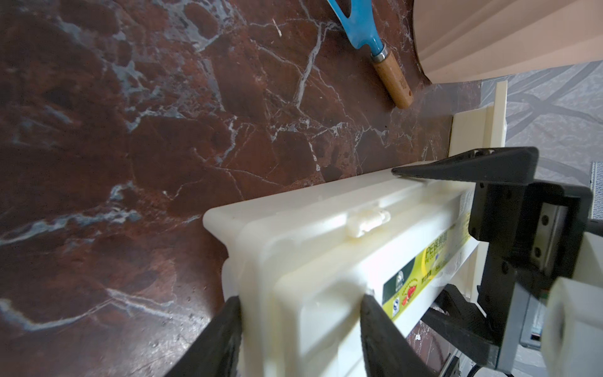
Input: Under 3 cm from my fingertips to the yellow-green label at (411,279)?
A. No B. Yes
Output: A. No
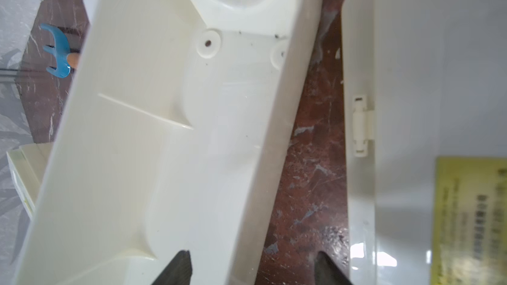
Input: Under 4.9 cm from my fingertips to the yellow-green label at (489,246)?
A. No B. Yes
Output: A. No
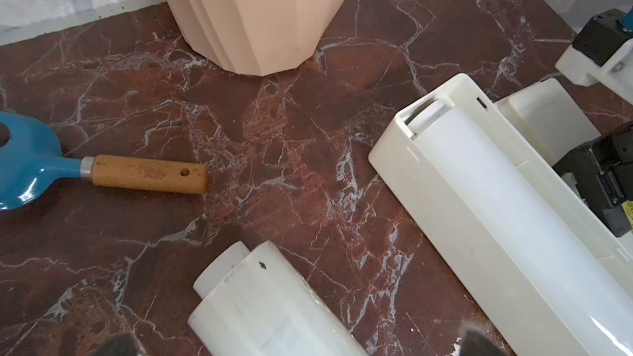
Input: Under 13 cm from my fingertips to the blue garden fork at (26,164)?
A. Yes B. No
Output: B. No
